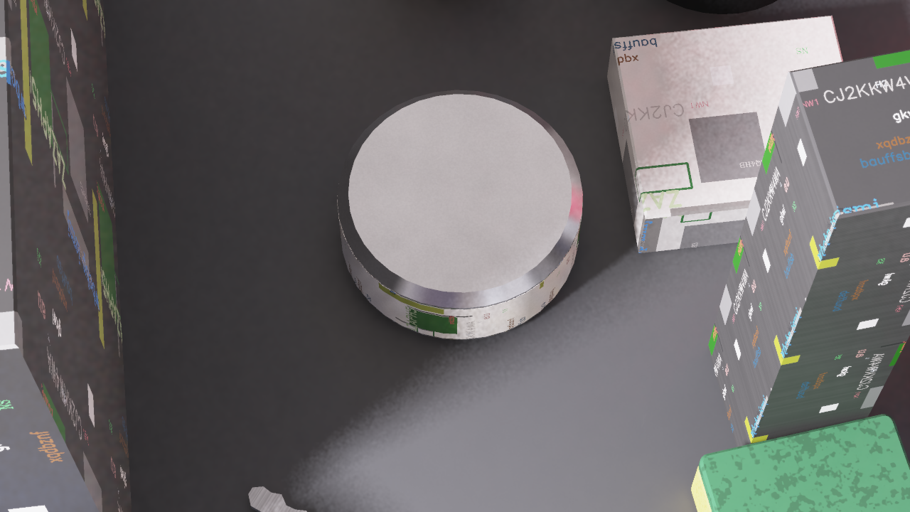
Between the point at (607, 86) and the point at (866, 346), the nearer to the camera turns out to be the point at (866, 346).
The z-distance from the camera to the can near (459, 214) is 69.2 centimetres.
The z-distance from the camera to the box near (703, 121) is 71.6 centimetres.
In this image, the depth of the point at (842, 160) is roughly 52.7 centimetres.
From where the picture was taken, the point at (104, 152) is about 71.9 centimetres away.
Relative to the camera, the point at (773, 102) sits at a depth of 71.9 centimetres.
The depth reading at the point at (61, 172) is 59.9 centimetres.
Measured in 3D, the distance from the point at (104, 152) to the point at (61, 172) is 12.1 centimetres.
